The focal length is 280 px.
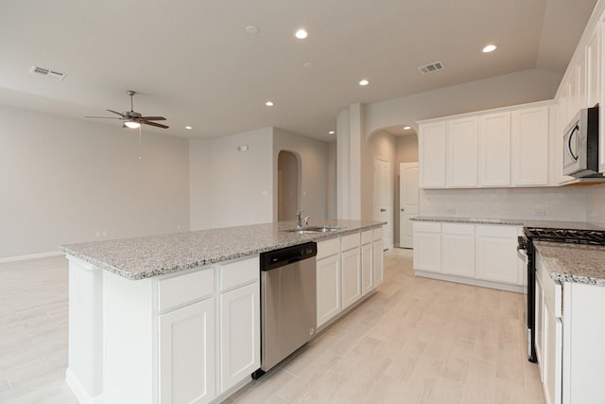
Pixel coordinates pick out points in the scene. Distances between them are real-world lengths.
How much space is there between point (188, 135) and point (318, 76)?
5207mm

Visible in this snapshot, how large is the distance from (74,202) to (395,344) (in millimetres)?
6972

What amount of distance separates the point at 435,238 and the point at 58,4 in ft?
16.5

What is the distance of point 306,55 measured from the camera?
11.3 feet

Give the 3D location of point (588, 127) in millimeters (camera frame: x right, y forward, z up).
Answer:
(1731, 1699, 452)

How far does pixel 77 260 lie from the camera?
1.76 m

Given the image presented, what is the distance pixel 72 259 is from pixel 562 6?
4328 millimetres

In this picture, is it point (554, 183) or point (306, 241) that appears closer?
point (306, 241)

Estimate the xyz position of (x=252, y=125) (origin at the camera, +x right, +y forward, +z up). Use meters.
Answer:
(-1.21, 6.86, 1.87)

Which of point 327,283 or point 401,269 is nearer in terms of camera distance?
point 327,283

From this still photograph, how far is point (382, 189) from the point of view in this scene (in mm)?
6551

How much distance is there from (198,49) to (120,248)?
2.54m

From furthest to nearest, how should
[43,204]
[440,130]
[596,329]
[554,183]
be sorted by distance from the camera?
[43,204] → [440,130] → [554,183] → [596,329]

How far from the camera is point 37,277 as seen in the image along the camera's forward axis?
4.37 meters

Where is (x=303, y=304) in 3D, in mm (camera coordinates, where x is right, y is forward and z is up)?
(11, 2213, -805)

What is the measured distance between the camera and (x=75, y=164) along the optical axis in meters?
6.13

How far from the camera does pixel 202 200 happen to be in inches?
329

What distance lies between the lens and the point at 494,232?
12.1 feet

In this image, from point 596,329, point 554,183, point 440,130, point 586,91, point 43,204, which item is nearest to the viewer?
point 596,329

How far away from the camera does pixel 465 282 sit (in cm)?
403

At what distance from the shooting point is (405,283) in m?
4.09

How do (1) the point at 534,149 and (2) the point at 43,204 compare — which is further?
(2) the point at 43,204

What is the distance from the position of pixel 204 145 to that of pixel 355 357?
7.57 meters
